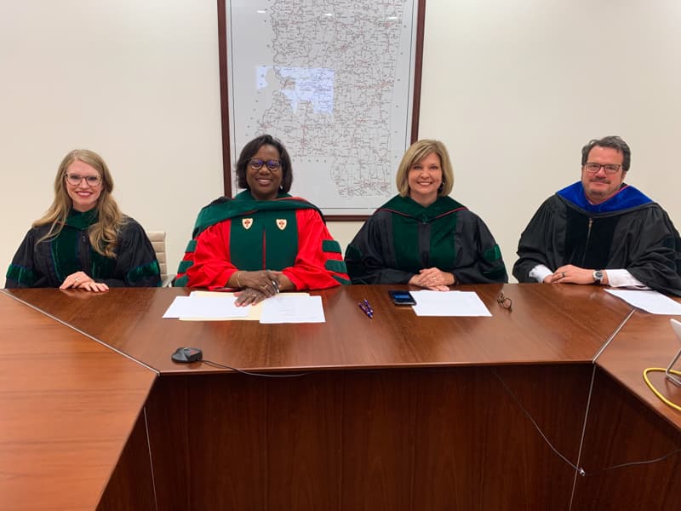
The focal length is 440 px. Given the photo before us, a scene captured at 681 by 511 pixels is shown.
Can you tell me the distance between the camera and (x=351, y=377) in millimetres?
1452

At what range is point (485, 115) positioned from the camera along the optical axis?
10.5 feet

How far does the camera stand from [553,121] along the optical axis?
10.7 ft

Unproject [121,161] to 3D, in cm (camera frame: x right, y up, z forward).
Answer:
(-153, 66, 304)

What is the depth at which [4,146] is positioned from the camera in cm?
296

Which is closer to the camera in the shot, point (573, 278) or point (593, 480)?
point (593, 480)

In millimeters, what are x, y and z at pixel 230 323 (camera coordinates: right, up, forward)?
(-388, -238, 1534)

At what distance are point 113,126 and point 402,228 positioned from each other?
213 cm

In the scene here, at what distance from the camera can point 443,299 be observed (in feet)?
6.04

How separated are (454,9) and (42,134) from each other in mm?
2945

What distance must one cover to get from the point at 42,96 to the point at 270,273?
2.28 meters

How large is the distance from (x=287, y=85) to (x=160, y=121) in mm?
906

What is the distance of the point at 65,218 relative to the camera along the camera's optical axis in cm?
210

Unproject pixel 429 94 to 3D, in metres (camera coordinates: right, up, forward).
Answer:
(0.64, 1.16, 3.13)

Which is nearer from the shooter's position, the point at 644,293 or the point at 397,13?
the point at 644,293

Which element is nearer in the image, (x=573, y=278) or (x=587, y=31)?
(x=573, y=278)

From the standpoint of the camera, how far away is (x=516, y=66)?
124 inches

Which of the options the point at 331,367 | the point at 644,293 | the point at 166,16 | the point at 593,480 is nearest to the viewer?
the point at 331,367

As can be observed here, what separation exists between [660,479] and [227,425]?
137 cm

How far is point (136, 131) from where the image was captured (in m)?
3.00

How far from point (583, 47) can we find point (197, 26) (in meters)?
2.72

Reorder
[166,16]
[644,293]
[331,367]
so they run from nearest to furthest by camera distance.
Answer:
[331,367] → [644,293] → [166,16]

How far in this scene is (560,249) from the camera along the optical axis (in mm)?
2408
